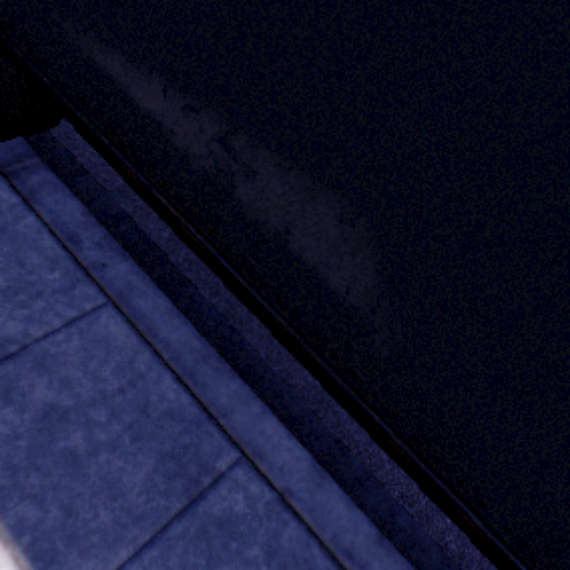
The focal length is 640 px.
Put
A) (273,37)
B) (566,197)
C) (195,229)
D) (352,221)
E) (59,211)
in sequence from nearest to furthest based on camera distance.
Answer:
(566,197)
(273,37)
(352,221)
(195,229)
(59,211)

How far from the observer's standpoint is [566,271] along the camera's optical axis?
2.15m

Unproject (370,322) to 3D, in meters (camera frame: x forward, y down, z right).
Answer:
(2.78, 0.14, 0.35)

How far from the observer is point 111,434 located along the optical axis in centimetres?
357

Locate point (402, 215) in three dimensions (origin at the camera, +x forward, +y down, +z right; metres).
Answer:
(2.44, -0.28, 0.44)

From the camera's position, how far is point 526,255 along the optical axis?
221cm

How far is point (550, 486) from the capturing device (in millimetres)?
2580

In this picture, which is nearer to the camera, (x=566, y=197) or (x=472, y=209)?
(x=566, y=197)

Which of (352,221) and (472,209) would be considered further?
(352,221)

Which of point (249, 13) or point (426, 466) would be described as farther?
point (426, 466)

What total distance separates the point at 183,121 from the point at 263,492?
2.09m

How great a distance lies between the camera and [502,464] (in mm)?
2676

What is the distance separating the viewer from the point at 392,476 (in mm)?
4454

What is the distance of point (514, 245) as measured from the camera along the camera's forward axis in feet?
7.29

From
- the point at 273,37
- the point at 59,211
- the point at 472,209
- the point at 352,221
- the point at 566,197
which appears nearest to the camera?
the point at 566,197

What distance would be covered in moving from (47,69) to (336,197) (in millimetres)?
1996

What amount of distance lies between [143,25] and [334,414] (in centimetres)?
287

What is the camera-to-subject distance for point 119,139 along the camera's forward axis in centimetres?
332

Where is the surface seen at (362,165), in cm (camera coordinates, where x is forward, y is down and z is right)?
(245, -47, 29)

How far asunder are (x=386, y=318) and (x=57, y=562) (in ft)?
6.29

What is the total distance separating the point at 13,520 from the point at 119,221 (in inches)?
89.1

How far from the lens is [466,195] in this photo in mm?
2244

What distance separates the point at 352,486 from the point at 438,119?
107 inches
